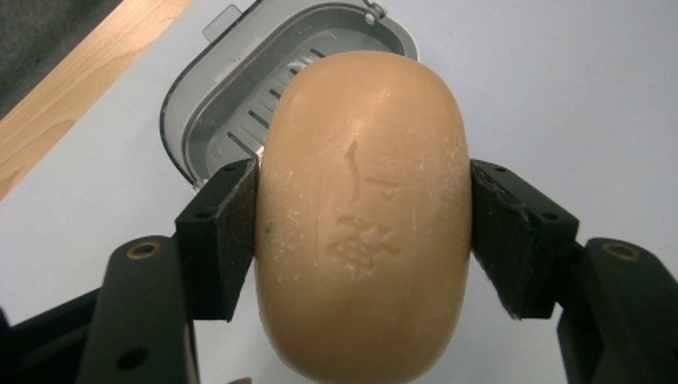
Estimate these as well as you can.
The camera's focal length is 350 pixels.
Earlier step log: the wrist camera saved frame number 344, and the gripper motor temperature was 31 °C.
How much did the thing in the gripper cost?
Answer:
I can't tell from the photo.
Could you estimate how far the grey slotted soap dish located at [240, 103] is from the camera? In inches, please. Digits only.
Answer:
7
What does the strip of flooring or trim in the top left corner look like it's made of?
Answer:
The light brown strip looks like it's made of wood.
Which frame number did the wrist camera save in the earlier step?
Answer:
The wrist camera saved frame number 344.
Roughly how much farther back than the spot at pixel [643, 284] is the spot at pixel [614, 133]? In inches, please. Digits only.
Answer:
6
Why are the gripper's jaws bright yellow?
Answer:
The gripper's jaws aren't yellow; they're black.
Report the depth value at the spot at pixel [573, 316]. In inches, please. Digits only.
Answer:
3
